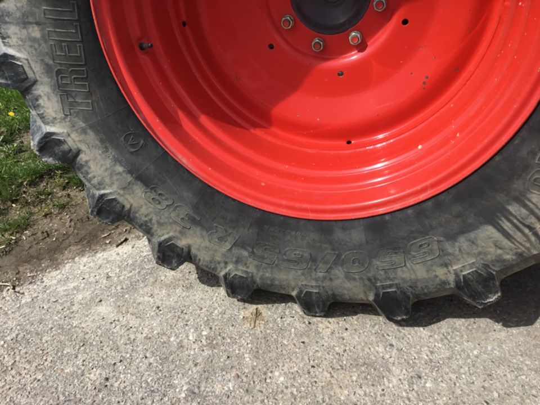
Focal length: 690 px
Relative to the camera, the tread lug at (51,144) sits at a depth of 1.47 m.
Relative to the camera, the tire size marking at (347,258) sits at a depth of 1.50 m.
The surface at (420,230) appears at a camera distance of 1.44 m.
